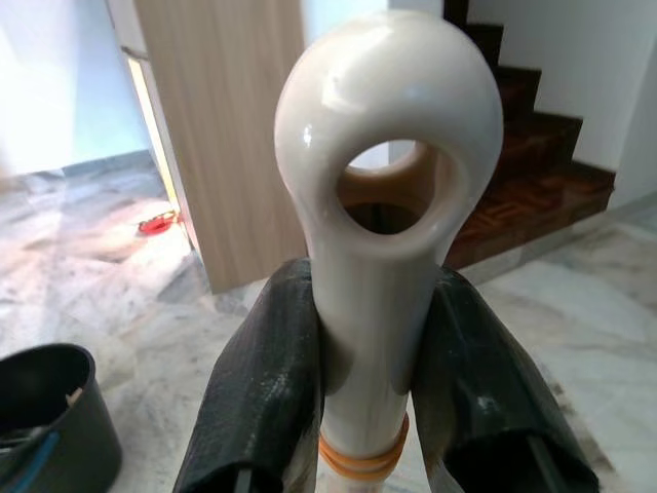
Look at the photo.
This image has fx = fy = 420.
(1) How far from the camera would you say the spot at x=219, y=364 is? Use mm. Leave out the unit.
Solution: 66
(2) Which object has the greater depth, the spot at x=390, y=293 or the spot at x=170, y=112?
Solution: spot at x=170, y=112
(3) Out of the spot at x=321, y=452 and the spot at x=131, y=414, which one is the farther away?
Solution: spot at x=131, y=414
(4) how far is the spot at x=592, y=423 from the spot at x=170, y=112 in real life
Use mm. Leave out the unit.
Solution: 1264
